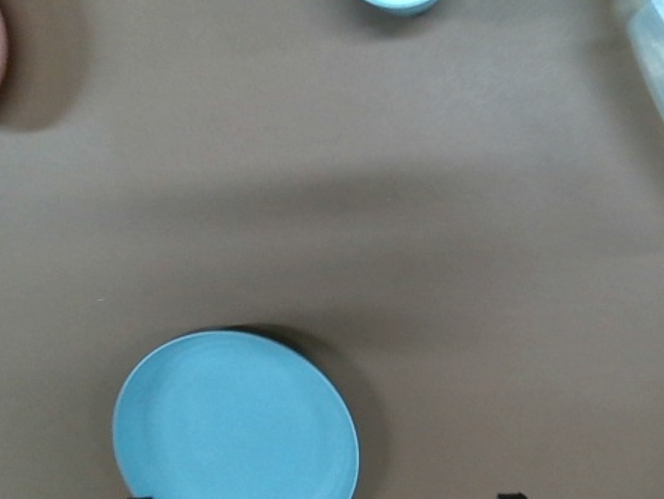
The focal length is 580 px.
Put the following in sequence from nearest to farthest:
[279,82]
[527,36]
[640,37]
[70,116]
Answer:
[640,37], [527,36], [279,82], [70,116]

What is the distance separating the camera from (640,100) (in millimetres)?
378

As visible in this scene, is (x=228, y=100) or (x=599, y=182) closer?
(x=599, y=182)

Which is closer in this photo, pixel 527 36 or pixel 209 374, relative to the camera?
pixel 527 36

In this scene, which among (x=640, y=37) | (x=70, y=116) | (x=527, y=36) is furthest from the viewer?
(x=70, y=116)

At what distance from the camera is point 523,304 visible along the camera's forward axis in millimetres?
415

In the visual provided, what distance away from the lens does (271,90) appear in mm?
417

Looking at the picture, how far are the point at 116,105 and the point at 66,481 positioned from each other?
33.3 cm

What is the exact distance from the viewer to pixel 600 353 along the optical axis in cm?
41.2

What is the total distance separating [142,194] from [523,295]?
29.5 centimetres

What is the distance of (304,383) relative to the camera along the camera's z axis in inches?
17.79

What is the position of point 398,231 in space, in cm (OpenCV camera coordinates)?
(4.9, -1.3, 42.0)

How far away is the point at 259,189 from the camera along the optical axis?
17.01 inches

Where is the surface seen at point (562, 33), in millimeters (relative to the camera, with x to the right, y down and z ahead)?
(151, -141, 378)

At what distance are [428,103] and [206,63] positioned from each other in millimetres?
158

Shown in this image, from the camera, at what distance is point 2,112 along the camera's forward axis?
0.454 meters

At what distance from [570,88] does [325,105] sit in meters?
0.167

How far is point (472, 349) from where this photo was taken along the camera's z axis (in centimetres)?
42.8

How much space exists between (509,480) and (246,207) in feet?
0.980

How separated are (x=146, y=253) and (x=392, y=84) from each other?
8.89 inches

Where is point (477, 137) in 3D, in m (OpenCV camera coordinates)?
(0.101, -0.077, 0.399)

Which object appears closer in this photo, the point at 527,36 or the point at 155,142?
the point at 527,36

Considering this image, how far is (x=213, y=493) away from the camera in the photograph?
0.486 meters
